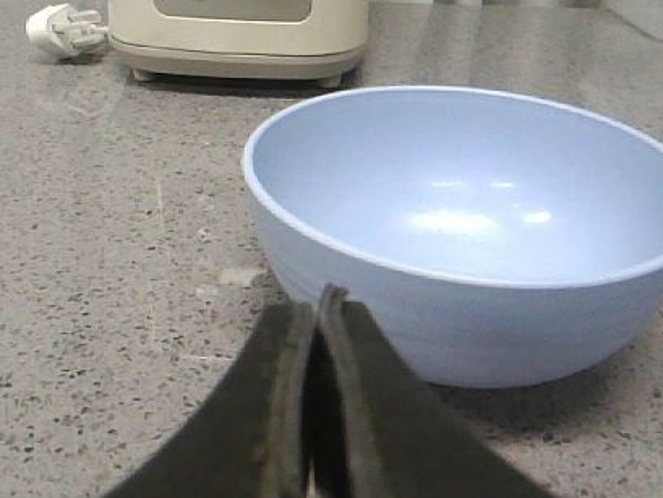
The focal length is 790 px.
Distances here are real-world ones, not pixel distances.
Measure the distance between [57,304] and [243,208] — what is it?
9.0 centimetres

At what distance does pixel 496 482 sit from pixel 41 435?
16.8 centimetres

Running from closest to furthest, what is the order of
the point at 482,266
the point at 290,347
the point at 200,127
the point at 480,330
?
the point at 290,347, the point at 480,330, the point at 482,266, the point at 200,127

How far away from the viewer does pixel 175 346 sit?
24.6 centimetres

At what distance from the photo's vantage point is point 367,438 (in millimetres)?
79

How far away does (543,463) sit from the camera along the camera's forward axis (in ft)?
0.70

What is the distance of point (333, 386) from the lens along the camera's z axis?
0.10m

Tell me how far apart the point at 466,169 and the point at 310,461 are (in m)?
0.21

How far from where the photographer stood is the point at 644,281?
0.619ft

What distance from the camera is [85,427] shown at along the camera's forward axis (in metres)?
0.21

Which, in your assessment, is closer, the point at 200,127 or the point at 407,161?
the point at 407,161

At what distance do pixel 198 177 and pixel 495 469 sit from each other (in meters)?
0.29

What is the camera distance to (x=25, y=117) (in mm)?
399

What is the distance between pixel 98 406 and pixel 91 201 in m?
0.12

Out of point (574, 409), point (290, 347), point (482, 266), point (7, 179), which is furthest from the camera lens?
point (7, 179)

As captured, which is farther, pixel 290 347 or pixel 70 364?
pixel 70 364

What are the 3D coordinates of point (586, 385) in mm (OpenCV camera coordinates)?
(74, 39, 240)

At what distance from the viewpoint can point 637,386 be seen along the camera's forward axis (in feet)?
0.79

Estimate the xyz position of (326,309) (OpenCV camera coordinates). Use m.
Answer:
(-0.001, 0.008, 0.112)

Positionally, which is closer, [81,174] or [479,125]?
[479,125]

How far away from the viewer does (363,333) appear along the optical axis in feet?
0.34

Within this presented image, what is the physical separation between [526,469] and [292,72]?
0.27 meters

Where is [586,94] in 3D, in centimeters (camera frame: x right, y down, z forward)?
(15.1, -9.1, 47.0)
